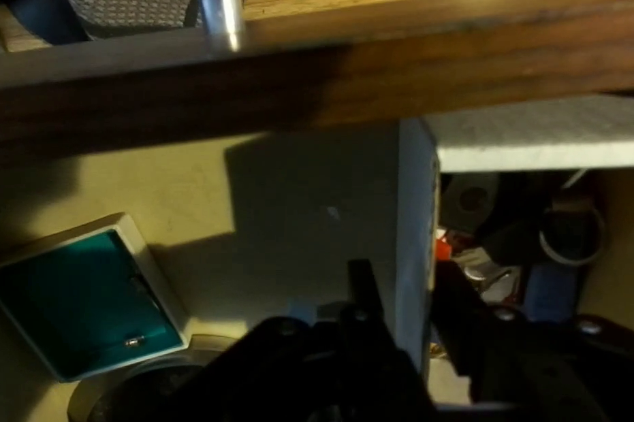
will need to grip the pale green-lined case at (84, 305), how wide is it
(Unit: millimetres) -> About 75 millimetres.
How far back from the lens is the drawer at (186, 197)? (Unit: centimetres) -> Roughly 22.5 centimetres.
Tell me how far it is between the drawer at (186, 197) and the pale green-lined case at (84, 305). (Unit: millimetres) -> About 76 millimetres, straight-line.
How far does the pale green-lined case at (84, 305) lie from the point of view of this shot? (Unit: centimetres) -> 24.2 centimetres from the camera.
